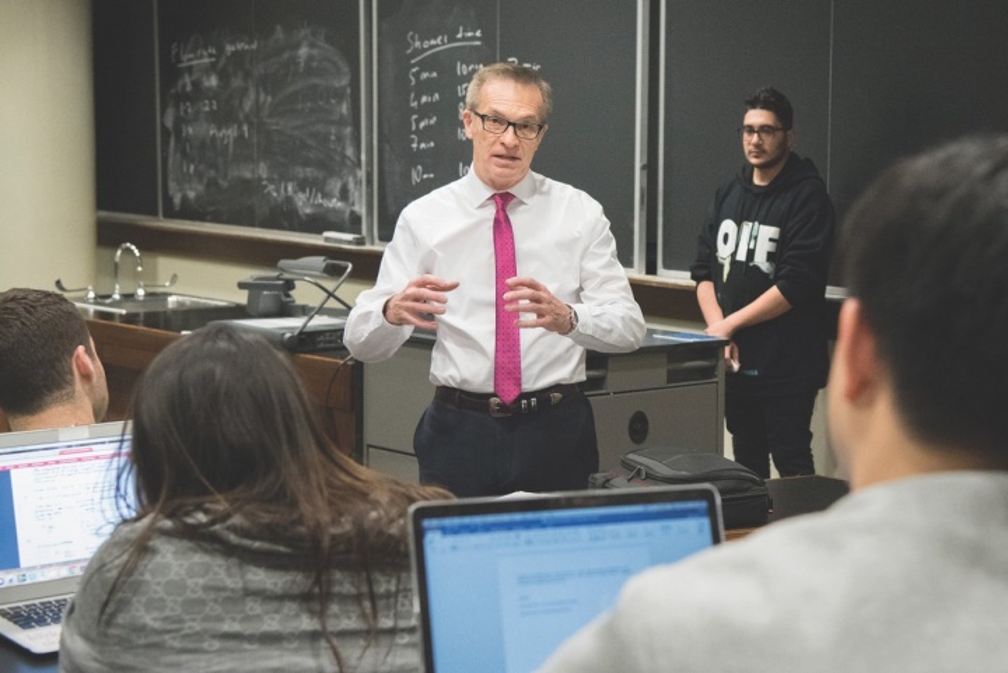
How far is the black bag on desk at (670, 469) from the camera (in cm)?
250.0
